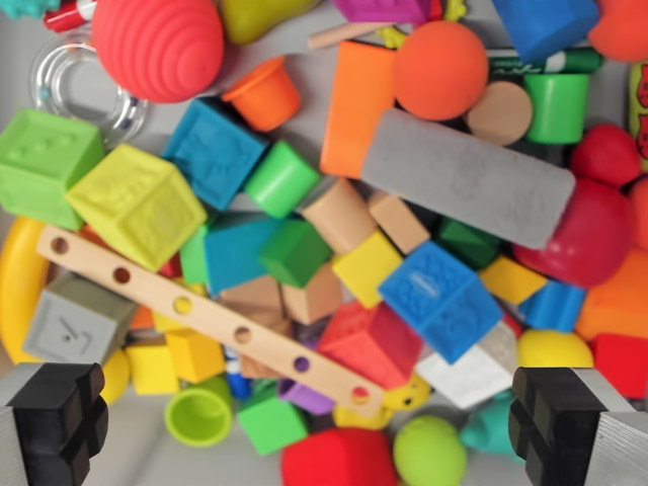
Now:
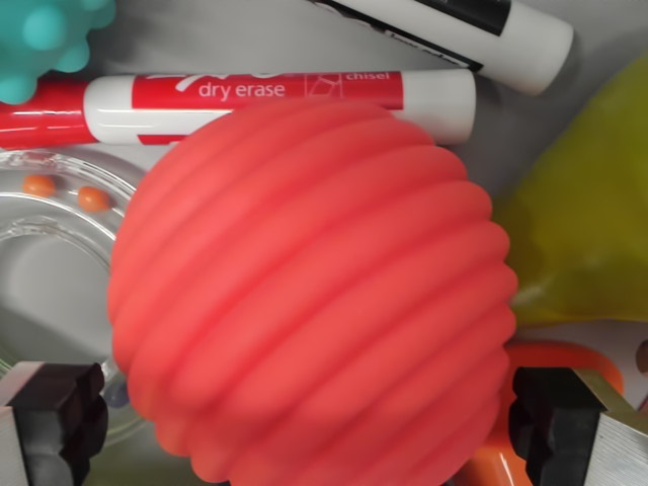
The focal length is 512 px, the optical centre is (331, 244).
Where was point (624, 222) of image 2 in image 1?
out of view
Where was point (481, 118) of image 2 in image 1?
out of view
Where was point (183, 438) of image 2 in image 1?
[122, 62]
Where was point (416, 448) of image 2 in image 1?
[181, 48]
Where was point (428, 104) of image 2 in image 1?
out of view
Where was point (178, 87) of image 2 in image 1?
out of view
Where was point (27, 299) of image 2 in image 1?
[82, 95]
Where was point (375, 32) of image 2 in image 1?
out of view
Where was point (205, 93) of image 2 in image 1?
out of view
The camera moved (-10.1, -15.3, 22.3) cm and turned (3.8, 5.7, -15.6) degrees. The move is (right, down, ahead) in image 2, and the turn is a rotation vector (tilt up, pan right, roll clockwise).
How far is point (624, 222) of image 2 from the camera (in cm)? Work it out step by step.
In image 1: out of view, so can't triangulate
Depth ≈ 10.2 cm
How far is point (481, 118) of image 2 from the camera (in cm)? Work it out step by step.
In image 1: out of view, so can't triangulate
Depth ≈ 13.8 cm
